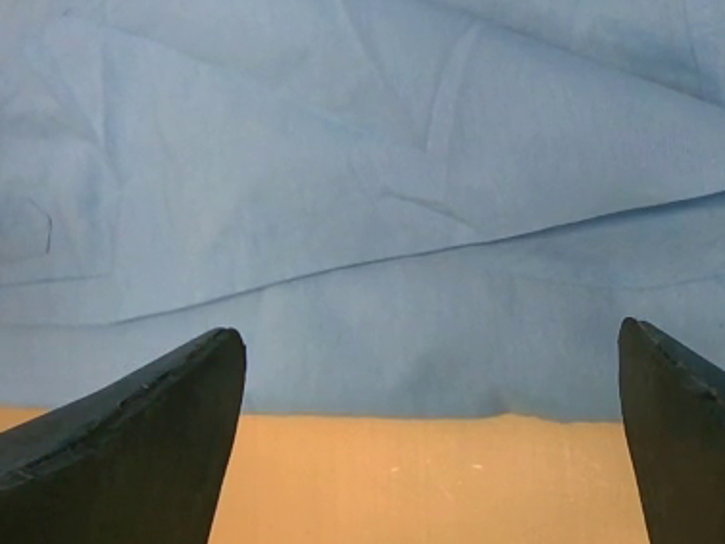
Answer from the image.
The 3D distance between point 68,273 and point 99,66 comes to ten centimetres.
Checking point 99,66 against point 239,181, the one with less depth is point 239,181.
A string stretched from point 64,252 to point 227,77 would measure thirteen centimetres.
Point 608,539 lies at a distance from point 239,181 of about twenty-one centimetres.
From the lens, point 68,273 is about forty centimetres away.
Point 64,252 sits deeper in the scene than point 608,539, by fourteen centimetres.
In camera coordinates, point 227,77 has a depth of thirty-four centimetres.
The distance from the camera to point 222,72 is thirty-four centimetres.
